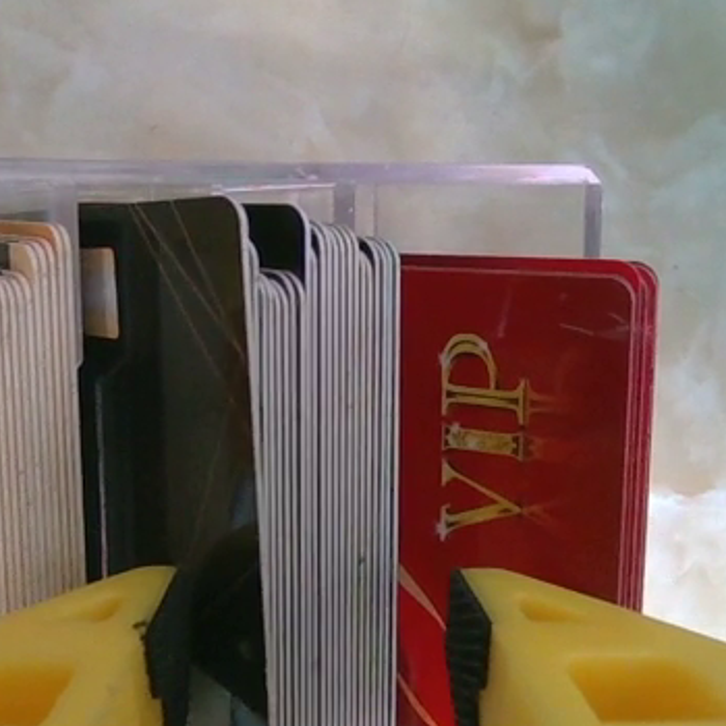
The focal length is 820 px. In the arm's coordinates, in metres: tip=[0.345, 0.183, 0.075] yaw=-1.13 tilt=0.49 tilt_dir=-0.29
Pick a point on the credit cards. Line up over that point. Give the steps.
Credit cards: at (318, 480)
Going straight down, the gripper lands at: (323, 609)
Error right in the image ~ -0.001 m
Error up in the image ~ 0.017 m
Image right, in the arm's axes = (cos(yaw), sin(yaw)) = (cos(-1.13), sin(-1.13)) = (0.427, -0.904)
Image up, in the arm's axes = (-sin(yaw), cos(yaw)) = (0.904, 0.427)
Move = error right * image right + error up * image up = -0.001 * (0.427, -0.904) + 0.017 * (0.904, 0.427) = (0.015, 0.008) m
New position = tip + move = (0.345, 0.183) + (0.015, 0.008) = (0.360, 0.191) m
Distance to move = sqrt(0.015**2 + 0.008**2) = 0.017 m
Lined up before the move (within 0.02 m)? 0.017 < 0.02, so yes
